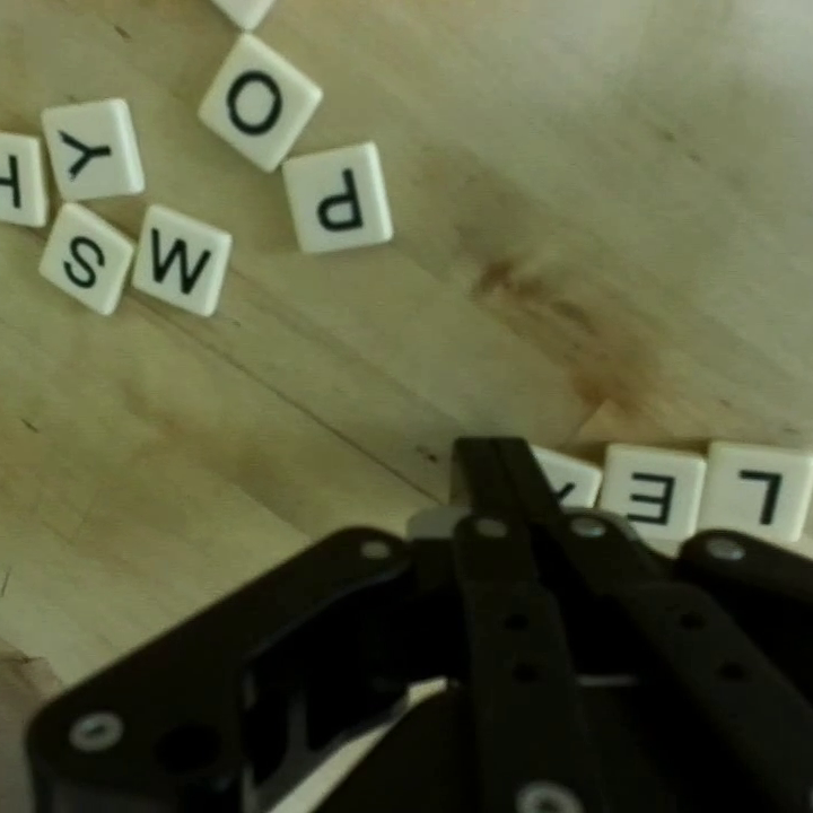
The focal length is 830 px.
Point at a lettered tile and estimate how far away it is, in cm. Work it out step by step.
Location: (263, 99)
Edges: (218, 73), (301, 134)
Span in the image = sqrt((301 - 218)**2 + (134 - 73)**2) = 103 px
Actual span ~ 1.9 cm
Distance from the camera = focal length * actual span / span in the image = 830 * 1.9 / 103 = 15.3 cm
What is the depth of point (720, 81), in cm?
13.8
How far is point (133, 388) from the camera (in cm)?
19.5
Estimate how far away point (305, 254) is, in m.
0.170
